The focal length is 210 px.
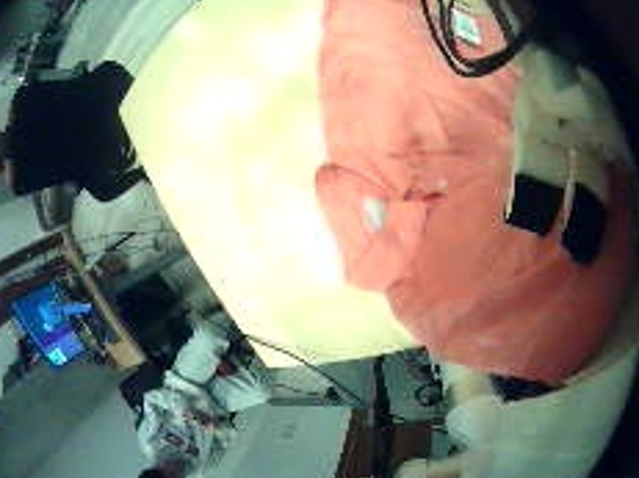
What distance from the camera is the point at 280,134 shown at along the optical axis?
28.3cm

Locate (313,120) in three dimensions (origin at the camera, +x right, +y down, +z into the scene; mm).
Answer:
(-3, -163, 268)

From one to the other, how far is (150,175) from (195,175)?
14.3 cm

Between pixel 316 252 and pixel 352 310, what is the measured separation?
11.9cm

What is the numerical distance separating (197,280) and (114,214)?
1.234 meters

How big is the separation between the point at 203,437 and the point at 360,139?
140.9 centimetres

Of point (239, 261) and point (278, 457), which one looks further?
point (278, 457)

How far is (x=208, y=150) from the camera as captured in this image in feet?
1.025

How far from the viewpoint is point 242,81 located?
266mm

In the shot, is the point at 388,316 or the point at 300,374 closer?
the point at 388,316

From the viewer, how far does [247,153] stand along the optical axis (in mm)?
301

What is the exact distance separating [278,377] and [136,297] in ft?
5.265

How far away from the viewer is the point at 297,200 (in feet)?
1.012

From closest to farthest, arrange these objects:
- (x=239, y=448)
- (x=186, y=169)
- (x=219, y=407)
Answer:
(x=186, y=169) → (x=219, y=407) → (x=239, y=448)

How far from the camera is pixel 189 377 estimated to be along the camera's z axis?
2.620 ft

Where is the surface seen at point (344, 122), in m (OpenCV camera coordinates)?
(0.034, -0.142, 0.241)

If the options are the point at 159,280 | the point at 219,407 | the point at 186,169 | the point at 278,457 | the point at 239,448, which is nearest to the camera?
the point at 186,169

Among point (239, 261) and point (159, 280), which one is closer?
point (239, 261)

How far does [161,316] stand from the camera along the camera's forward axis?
63.61 inches

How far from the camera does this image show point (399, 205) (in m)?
0.233

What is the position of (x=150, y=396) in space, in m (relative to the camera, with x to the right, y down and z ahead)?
(-0.921, 0.881, 0.694)

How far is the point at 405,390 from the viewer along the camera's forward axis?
0.582 metres

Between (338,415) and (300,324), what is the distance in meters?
1.603
